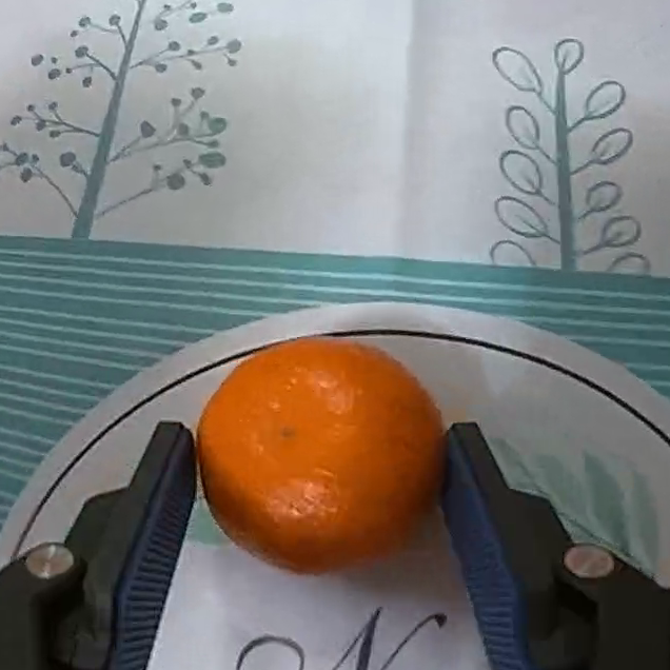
Give me the range from the camera to the orange at (322, 436). No need to be exact. 4 inches
Confirm or deny: the orange at (322, 436) is wider than 0.9 inches. (yes/no) Yes
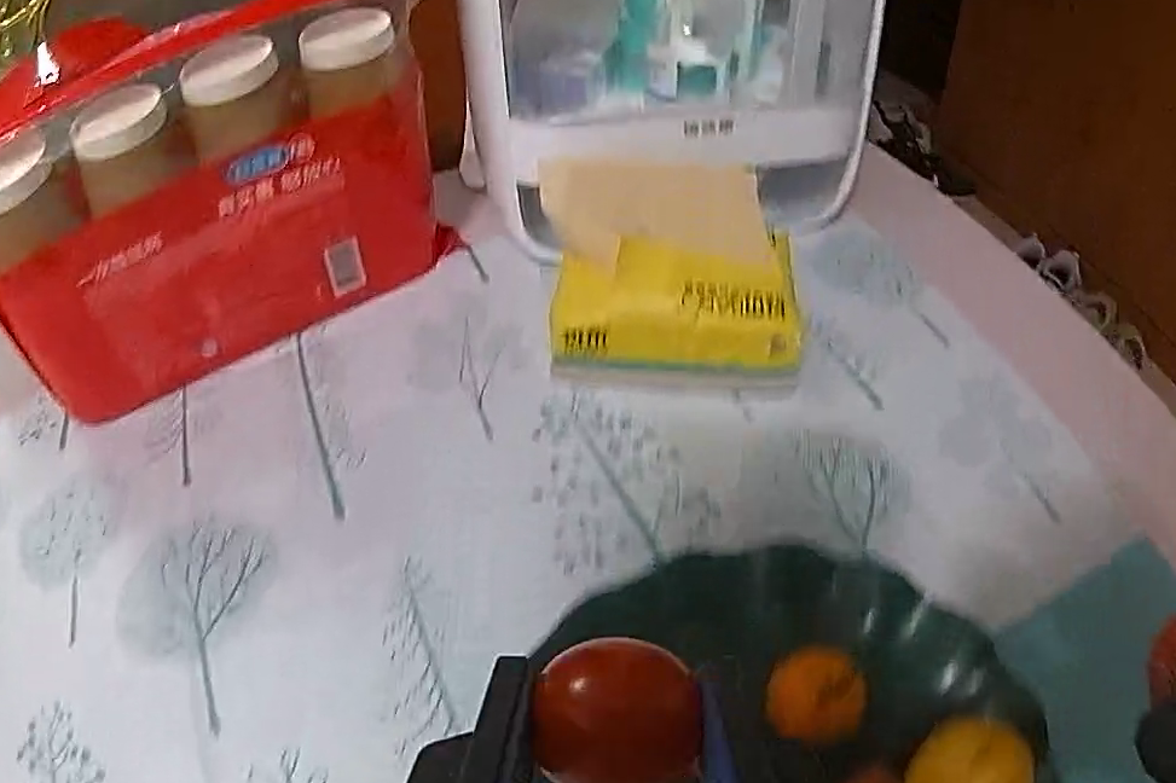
Give me the range from the camera to the small red tomato at (618, 708). No need to be exact. 4 inches
Confirm or deny: the yellow tissue pack at (678, 277) is wider than 7 inches. (yes/no) No
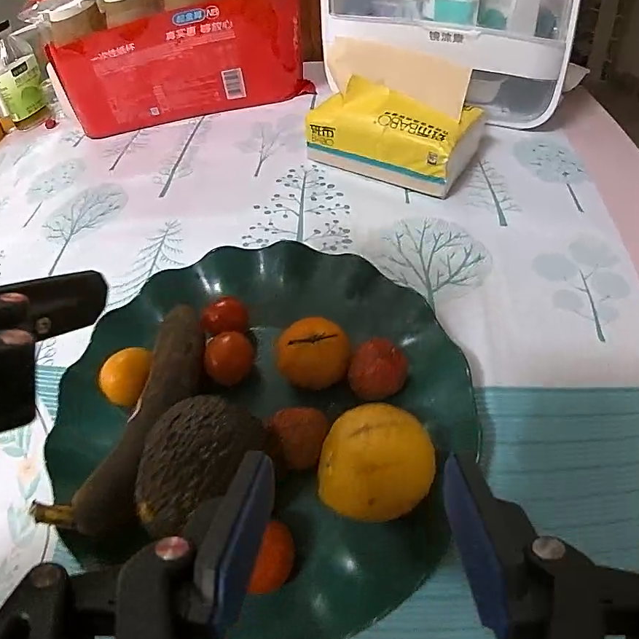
Give me the range from the camera to the yellow fruit at (378, 461). No need to be exact. 7 inches
Confirm or deny: the yellow fruit at (378, 461) is wider than 5 inches. (yes/no) No
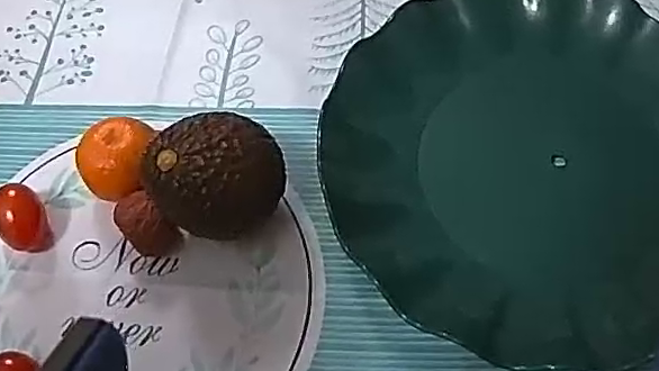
Give me the range from the camera to the dark green wavy plate at (541, 165). No need to be exact. 14 inches
Confirm or deny: the dark avocado at (216, 175) is wider than 4 inches. (yes/no) No
